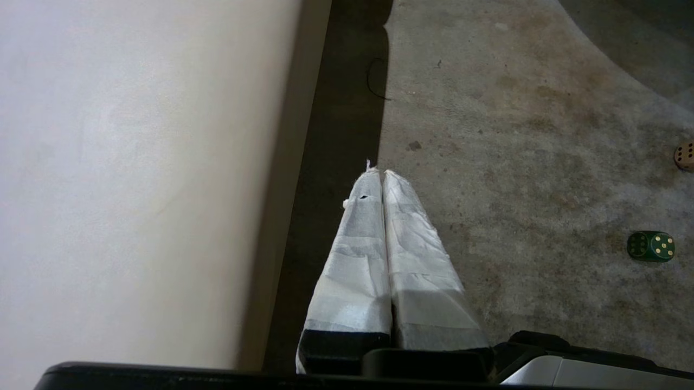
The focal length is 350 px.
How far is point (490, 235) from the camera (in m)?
0.665
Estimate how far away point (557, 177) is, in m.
0.696
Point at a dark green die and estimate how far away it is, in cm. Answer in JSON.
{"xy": [649, 244], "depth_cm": 62.8}
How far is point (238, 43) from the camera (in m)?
0.236
